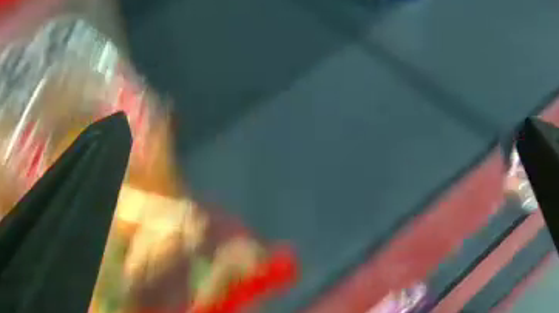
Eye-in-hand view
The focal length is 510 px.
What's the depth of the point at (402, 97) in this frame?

368 mm

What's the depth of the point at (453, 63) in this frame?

381 mm

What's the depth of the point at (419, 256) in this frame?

317 mm

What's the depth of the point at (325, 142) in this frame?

354 mm

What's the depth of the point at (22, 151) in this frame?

261 mm

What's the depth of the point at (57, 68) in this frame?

263 mm

